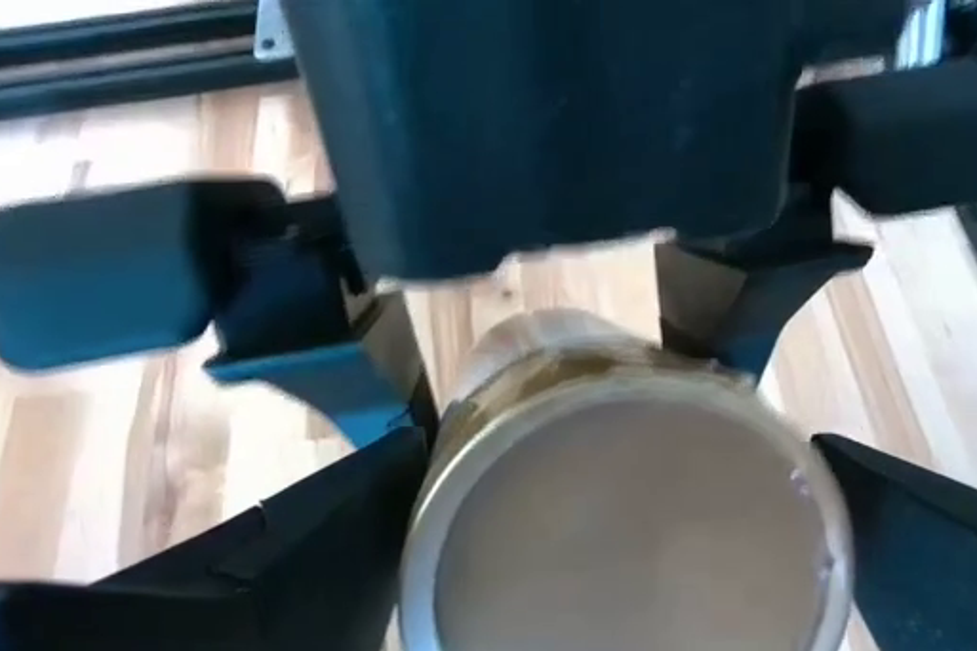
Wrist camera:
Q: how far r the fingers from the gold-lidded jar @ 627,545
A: 2.5cm
